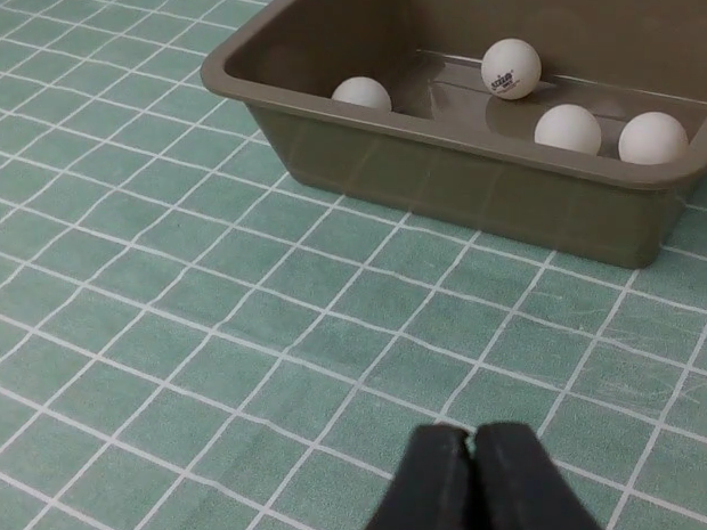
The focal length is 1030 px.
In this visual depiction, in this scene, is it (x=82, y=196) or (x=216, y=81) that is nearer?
(x=216, y=81)

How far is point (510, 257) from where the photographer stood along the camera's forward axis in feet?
1.93

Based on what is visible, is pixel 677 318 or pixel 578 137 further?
pixel 578 137

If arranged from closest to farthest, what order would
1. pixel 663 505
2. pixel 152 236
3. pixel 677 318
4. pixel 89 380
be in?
1. pixel 663 505
2. pixel 677 318
3. pixel 89 380
4. pixel 152 236

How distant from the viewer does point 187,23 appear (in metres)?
0.87

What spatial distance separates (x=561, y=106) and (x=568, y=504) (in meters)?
0.56

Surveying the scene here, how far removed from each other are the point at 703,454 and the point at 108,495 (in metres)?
0.28

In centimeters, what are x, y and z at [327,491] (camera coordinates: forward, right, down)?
(48.9, -1.2, 10.6)

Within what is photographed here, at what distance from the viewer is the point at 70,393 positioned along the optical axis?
0.57 meters

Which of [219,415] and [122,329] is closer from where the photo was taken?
[219,415]

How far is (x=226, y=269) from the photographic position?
62.2 centimetres

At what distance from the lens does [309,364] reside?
1.813 ft

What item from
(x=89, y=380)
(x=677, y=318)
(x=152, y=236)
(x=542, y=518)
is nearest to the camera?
(x=542, y=518)

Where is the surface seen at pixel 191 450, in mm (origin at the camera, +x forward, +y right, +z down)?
(522, -80, 92)

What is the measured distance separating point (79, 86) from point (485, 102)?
32.3 centimetres

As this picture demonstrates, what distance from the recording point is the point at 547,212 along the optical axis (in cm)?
55.6

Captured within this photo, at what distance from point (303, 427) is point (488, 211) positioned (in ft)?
0.54

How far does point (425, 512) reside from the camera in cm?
9.3

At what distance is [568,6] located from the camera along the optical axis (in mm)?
684

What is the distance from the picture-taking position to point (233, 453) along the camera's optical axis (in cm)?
51.7

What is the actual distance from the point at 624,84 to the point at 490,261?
19.3cm

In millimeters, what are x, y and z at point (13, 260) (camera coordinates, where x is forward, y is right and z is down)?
(663, -210, -3)

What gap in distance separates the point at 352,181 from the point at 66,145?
9.37 inches
